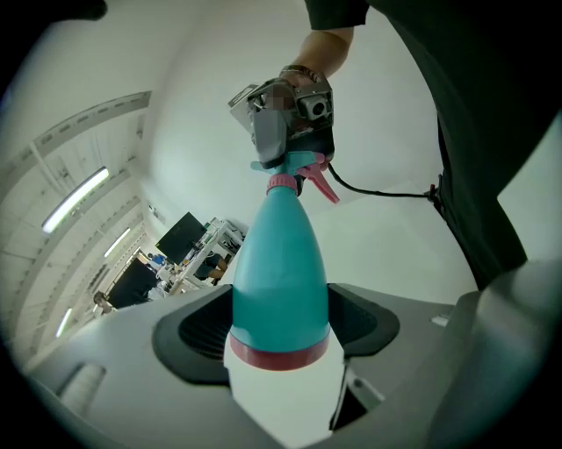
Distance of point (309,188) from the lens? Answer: 116.0cm.
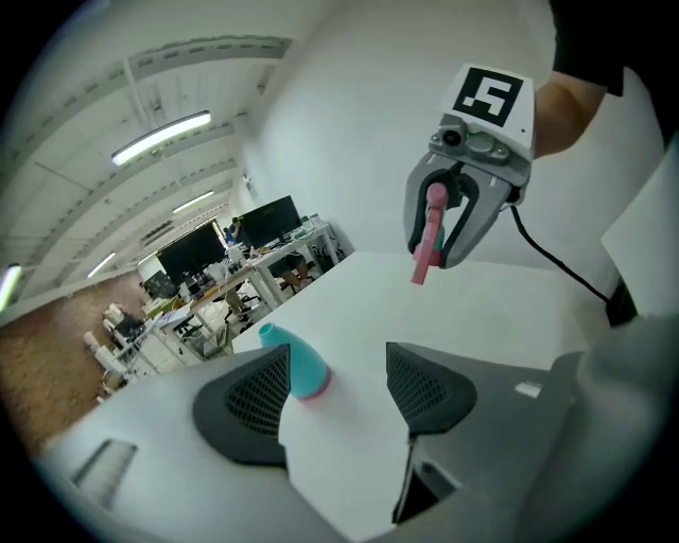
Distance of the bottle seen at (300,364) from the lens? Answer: 19.9cm.
